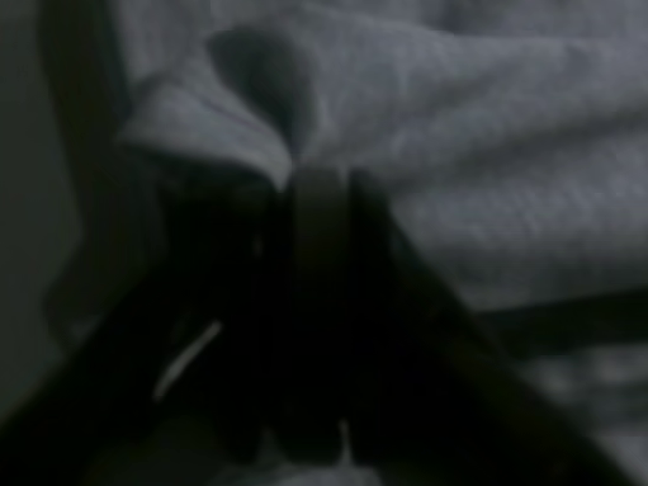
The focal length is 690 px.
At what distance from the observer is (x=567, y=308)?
14.6 cm

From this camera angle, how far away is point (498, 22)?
152 mm

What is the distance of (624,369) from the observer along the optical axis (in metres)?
0.148

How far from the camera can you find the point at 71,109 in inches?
5.22

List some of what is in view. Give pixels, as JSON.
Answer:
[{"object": "T-shirt", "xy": [623, 66]}]

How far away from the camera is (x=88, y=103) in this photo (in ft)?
0.438

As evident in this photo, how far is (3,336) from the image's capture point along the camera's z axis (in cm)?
12.4

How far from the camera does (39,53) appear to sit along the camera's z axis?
0.431 feet
